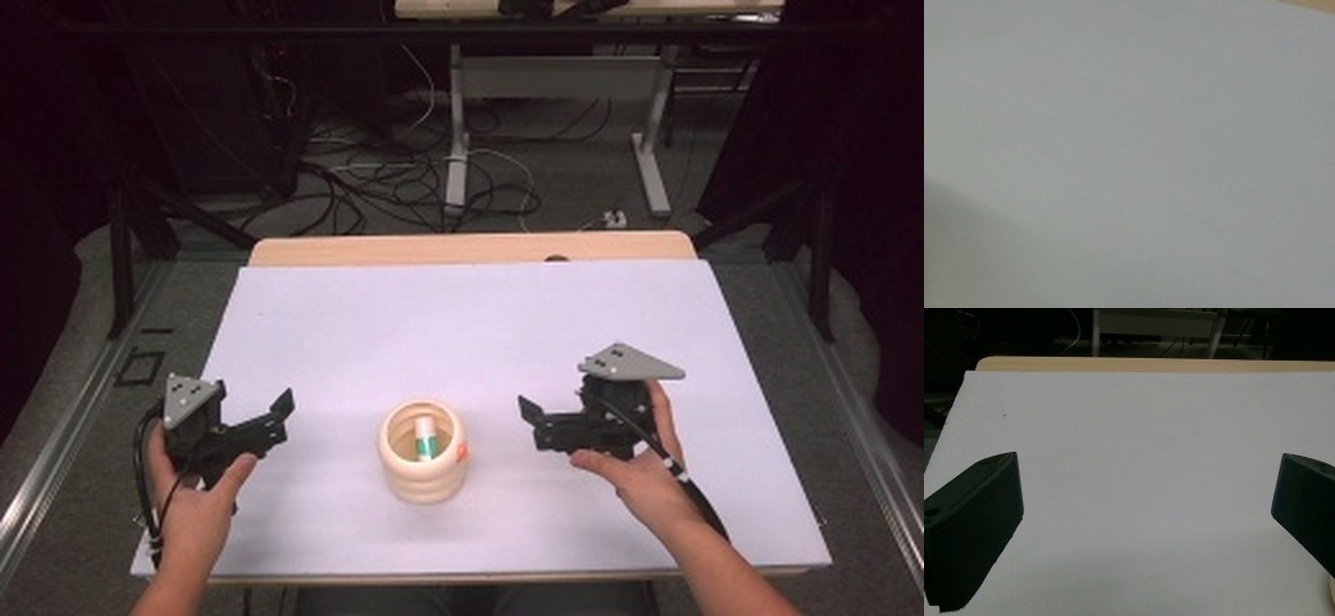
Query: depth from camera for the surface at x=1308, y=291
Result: Roughly 0.249 m from the viewpoint.
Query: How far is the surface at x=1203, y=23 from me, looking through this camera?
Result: 0.395 m from the camera.
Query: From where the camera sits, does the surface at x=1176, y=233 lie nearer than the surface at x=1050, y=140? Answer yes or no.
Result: Yes
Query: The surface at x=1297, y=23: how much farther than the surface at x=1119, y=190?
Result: It's 0.112 m farther away.
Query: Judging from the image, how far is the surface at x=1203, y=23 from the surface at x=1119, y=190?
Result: Somewhere around 0.177 m.
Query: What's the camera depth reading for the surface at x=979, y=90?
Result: Approximately 0.338 m.
